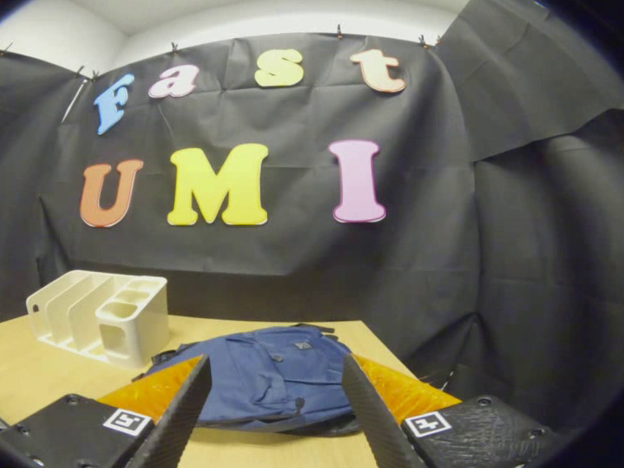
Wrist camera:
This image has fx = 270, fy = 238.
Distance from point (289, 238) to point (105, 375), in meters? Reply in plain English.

Measured in 3D, the distance from point (105, 375) to point (289, 238) is 0.655 m.

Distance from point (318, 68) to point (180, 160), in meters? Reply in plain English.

Measured in 3D, the distance from point (180, 160) to point (318, 68) is 0.693 m.

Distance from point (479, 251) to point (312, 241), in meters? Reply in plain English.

Measured in 3D, the distance from point (312, 241) to point (479, 251) is 0.554 m.

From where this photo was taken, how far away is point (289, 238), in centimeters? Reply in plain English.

Point (289, 238) sits 82.1 cm from the camera.

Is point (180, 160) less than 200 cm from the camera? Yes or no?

yes

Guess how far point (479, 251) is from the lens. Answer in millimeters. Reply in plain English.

The depth of point (479, 251) is 770 mm.

